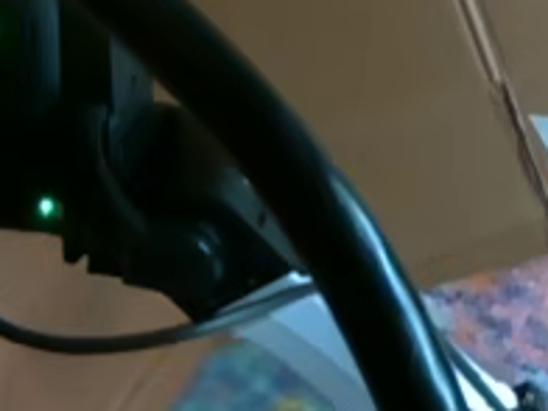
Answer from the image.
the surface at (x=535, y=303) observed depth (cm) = 109.0
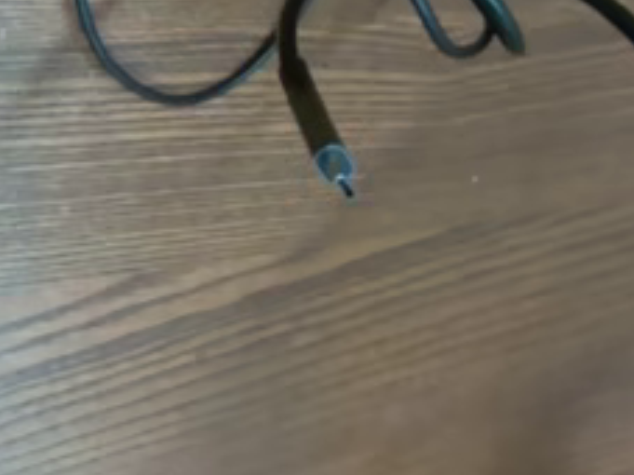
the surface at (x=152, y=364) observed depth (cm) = 37.1
